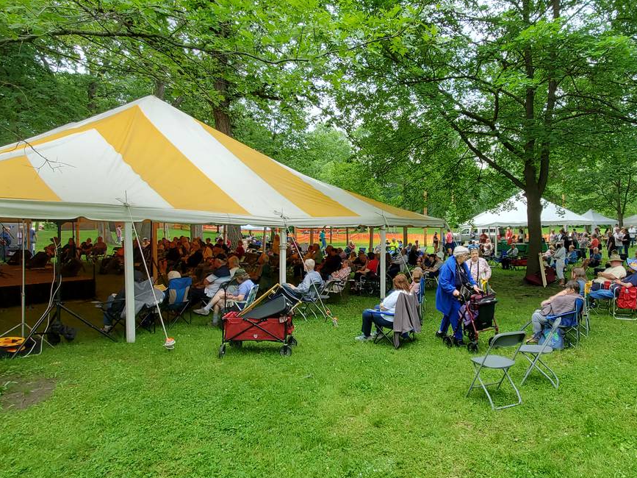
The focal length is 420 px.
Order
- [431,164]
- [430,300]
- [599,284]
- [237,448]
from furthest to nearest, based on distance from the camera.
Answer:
[431,164]
[430,300]
[599,284]
[237,448]

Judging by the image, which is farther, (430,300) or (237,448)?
(430,300)

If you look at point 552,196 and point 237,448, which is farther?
point 552,196

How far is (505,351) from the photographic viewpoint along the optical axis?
505cm

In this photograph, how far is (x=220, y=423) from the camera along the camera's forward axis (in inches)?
140

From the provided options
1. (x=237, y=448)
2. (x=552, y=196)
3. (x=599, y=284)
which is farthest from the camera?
(x=552, y=196)

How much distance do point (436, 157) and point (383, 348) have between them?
7.49 m

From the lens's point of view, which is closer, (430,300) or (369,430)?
(369,430)

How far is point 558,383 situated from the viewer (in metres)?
3.84

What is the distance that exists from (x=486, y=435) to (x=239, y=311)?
159 inches

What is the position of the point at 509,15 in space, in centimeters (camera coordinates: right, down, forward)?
(373, -436, 760)

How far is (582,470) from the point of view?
2486 mm

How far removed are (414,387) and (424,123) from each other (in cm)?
776

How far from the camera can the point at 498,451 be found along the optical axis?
2.80 m

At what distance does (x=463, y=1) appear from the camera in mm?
8291

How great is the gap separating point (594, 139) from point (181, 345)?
26.6ft

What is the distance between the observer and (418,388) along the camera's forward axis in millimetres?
4003

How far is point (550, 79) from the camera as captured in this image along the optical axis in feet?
23.9

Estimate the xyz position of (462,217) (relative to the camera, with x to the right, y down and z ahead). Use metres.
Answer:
(4.75, -0.70, 13.01)

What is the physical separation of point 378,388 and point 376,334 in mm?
1921

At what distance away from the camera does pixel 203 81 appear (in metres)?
5.18

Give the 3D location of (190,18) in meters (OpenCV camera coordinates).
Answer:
(-1.02, -1.85, 3.79)

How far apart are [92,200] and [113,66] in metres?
1.63
